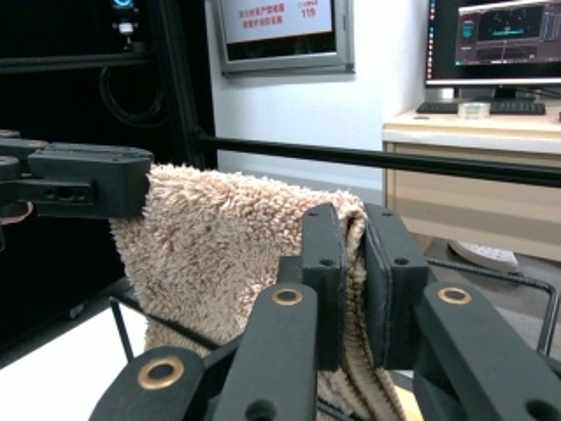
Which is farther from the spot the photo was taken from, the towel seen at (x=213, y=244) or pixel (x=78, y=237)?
Pixel (x=78, y=237) lies farther out.

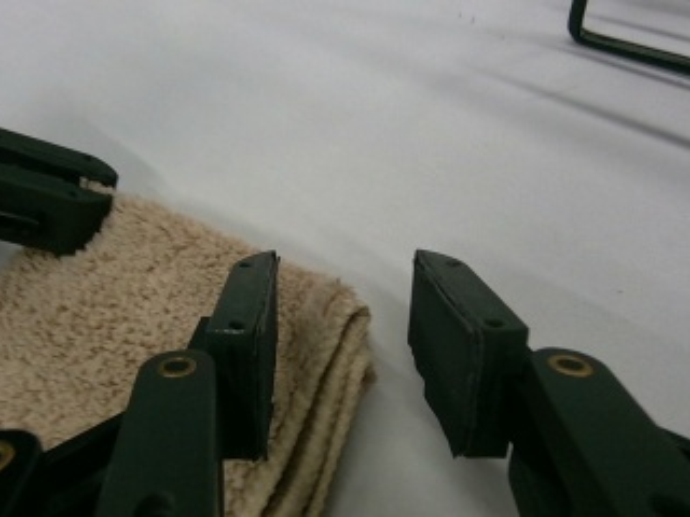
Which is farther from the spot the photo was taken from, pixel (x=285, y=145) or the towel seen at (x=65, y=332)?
Pixel (x=285, y=145) lies farther out.

